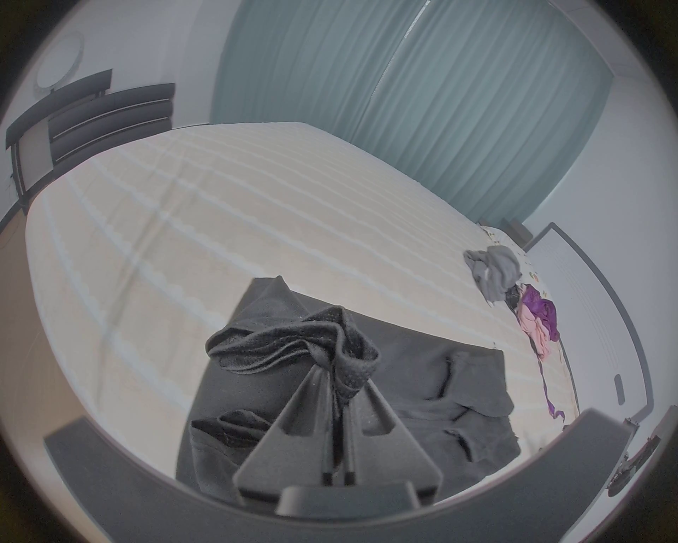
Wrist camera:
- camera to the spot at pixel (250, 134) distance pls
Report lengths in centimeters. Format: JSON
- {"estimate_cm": 53.4}
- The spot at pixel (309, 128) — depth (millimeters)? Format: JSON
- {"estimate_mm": 945}
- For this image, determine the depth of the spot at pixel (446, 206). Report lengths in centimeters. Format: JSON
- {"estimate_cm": 97.5}
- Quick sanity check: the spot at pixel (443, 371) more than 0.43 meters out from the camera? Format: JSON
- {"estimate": false}
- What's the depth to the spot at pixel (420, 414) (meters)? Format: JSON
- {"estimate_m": 0.163}
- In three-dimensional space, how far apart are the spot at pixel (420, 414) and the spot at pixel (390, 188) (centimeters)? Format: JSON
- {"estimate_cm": 71.3}
